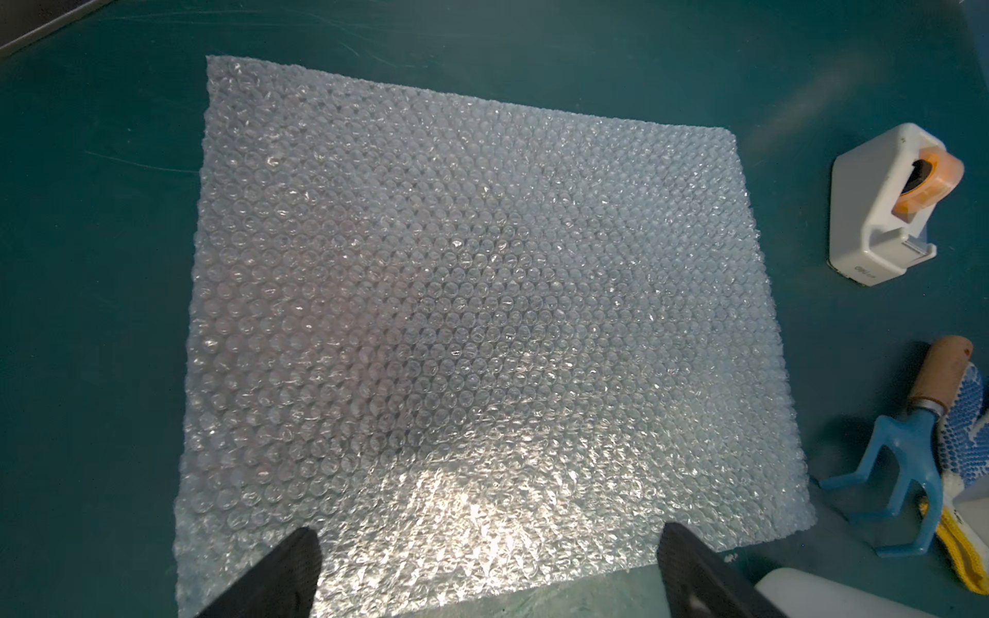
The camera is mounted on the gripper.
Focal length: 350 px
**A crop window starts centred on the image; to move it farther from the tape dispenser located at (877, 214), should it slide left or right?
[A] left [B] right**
[A] left

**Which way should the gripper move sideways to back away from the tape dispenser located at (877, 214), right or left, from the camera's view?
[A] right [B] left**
[B] left

